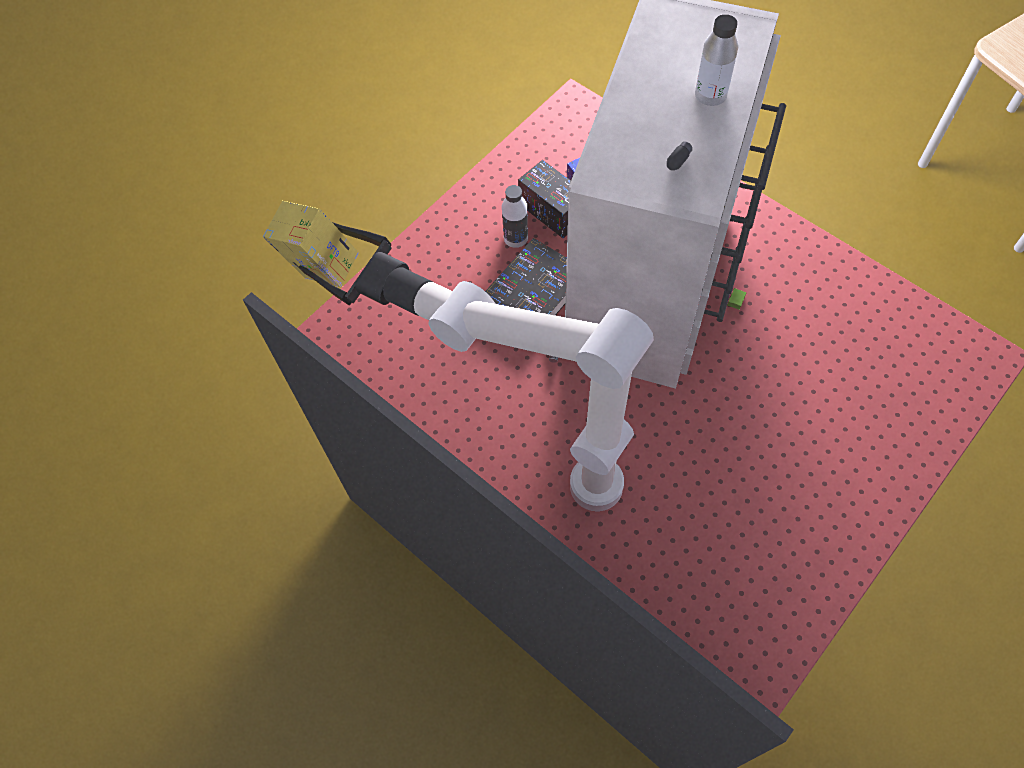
Check the photo: how much farther is pixel (725, 281) than the bottle @ (717, 62)?
=> About 0.49 m.
Is the plug @ (679, 156) nearer the camera than the box @ (547, 196) is?
=> Yep
What is the depth value of pixel (542, 281)?
=> Estimated at 1.73 m.
Pixel (676, 331) closer than 0.9 m to the lens?
=> Nope
Estimate depth: pixel (899, 693).
=> Estimated at 2.16 m.
what depth is pixel (615, 439) at
=> I'd say 1.35 m.
